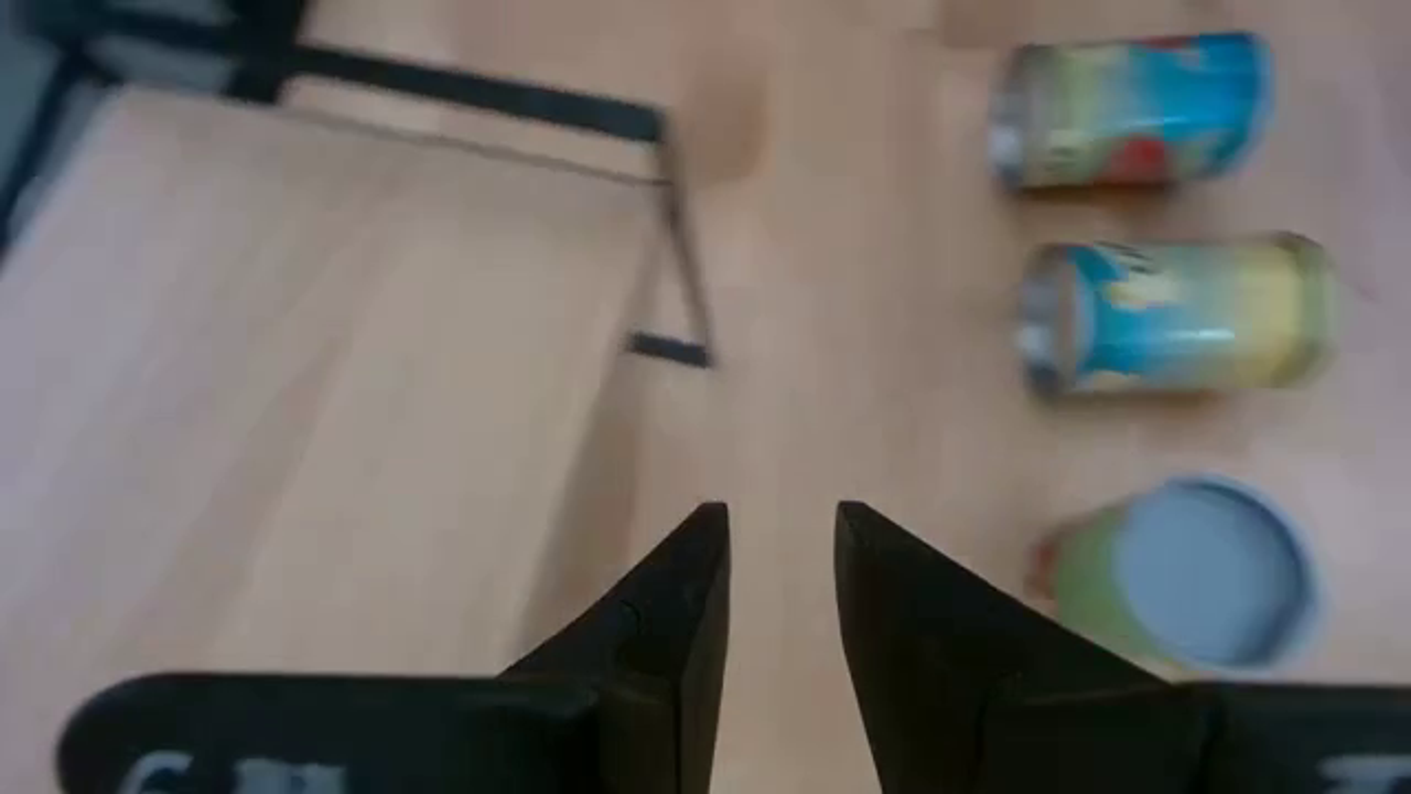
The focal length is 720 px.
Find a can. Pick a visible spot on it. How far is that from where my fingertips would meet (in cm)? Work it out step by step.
Where the fingertips would meet: at (777, 529), depth ≈ 11.0 cm
Can: at (1138, 111), depth ≈ 31.9 cm
Ahead = object depth - fingertip depth = 31.9 - 11.0 = 20.9 cm
Right of the fingertips ≈ 18.3 cm
Down from the fingertips ≈ -15.1 cm
Total distance = √(ahead² + right² + down²) = √(20.9² + 18.3² + (-15.1)²) = 31.6 cm
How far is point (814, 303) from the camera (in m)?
0.363
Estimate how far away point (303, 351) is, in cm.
20.5
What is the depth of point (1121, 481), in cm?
32.5
